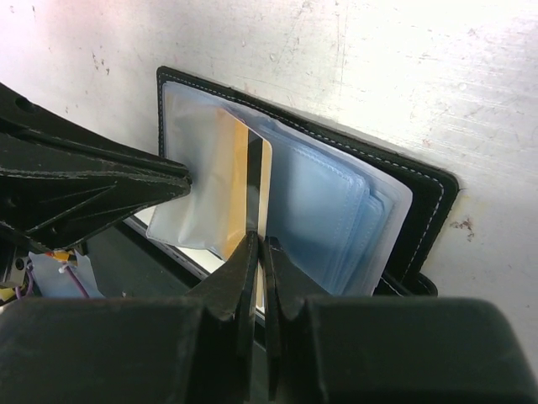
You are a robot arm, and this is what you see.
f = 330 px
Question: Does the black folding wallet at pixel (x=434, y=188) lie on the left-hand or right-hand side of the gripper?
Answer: right

